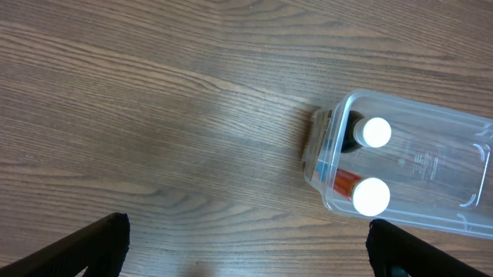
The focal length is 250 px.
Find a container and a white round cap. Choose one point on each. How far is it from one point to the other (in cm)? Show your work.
Container: at (430, 164), depth ≈ 38.1 cm
White round cap: at (370, 193), depth ≈ 21.9 cm
Gap across the image ≈ 17.3 cm
Depth gap = 38.1 − 21.9 = 16.2 cm
Straight-line distance = √(gap across the image² + depth gap²) = √(17.3² + 16.2²) = 23.7 cm
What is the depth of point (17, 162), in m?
0.304
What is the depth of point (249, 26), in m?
0.333
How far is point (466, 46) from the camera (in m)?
0.379
